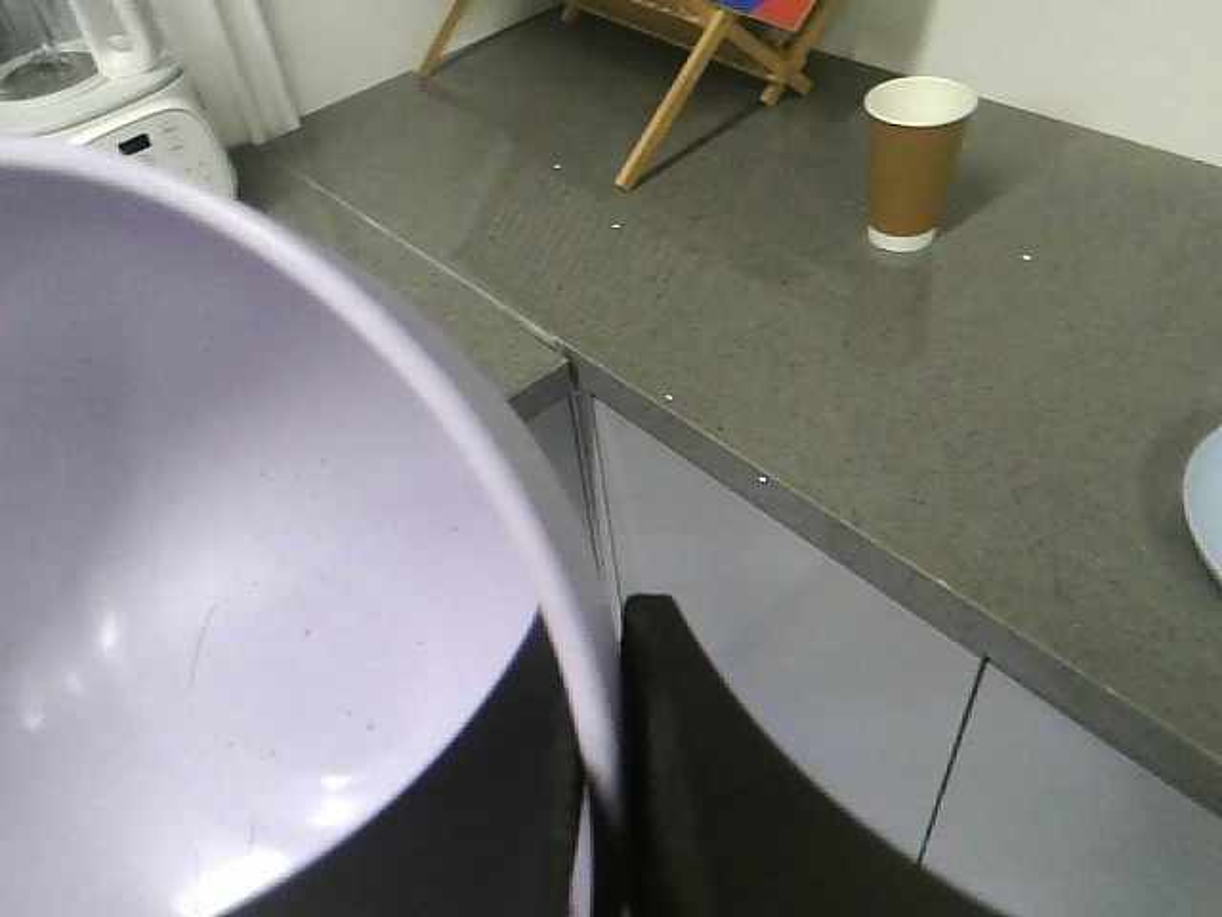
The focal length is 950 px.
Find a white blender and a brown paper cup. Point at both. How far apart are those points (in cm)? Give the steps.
White blender: at (90, 77), depth ≈ 92.2 cm
Brown paper cup: at (919, 113), depth ≈ 84.3 cm
Gap in the image plane ≈ 77.4 cm
Depth gap = 92.2 - 84.3 = 7.9 cm
Total distance = √(gap in the image plane² + depth gap²) = √(77.4² + 7.9²) = 77.8 cm
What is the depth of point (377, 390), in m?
0.142
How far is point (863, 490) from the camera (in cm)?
67.4
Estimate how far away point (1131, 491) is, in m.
0.653
